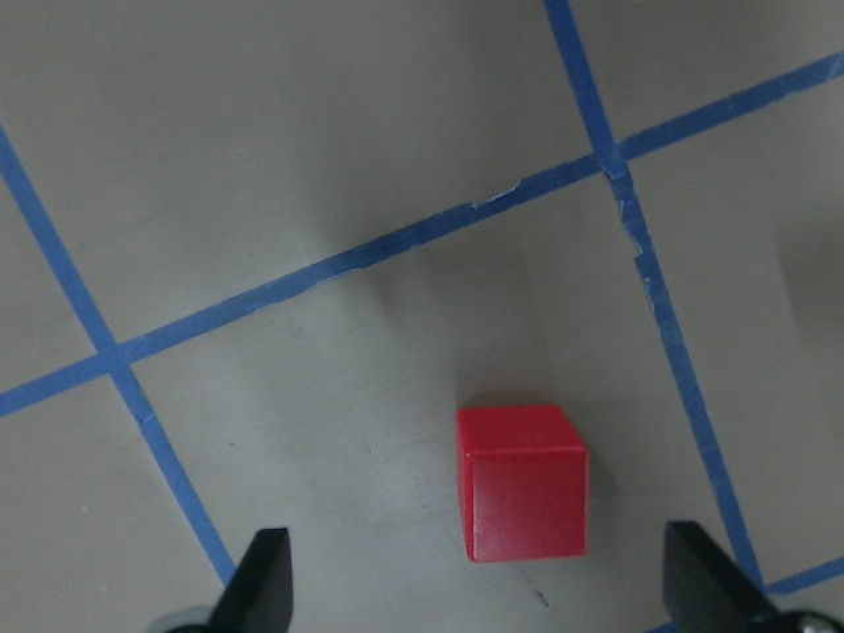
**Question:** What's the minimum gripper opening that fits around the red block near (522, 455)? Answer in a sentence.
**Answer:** The width across the red block near (522, 455) works out to 1.8 inches.

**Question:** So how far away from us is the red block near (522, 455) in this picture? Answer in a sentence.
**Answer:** The red block near (522, 455) sits 8.3 inches from the camera.

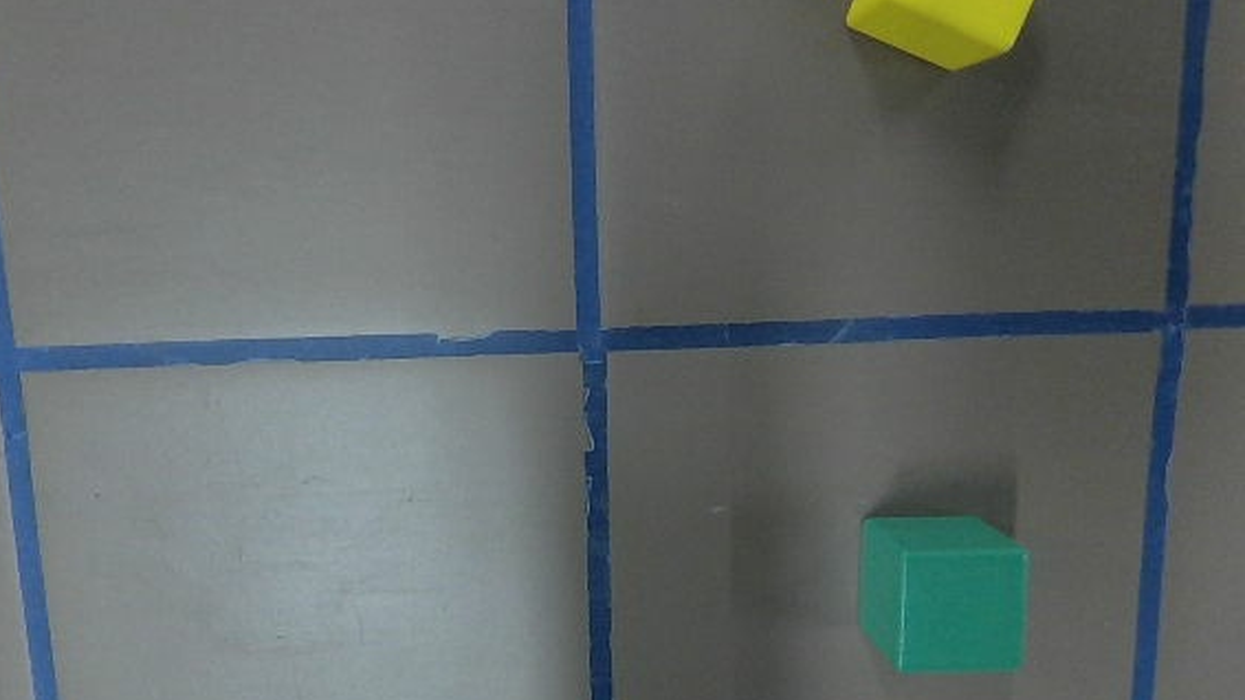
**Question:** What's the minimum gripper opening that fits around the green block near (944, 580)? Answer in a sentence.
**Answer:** The width across the green block near (944, 580) works out to 2.6 inches.

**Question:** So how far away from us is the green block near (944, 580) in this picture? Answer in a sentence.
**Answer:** The green block near (944, 580) sits 15.4 inches from the camera.

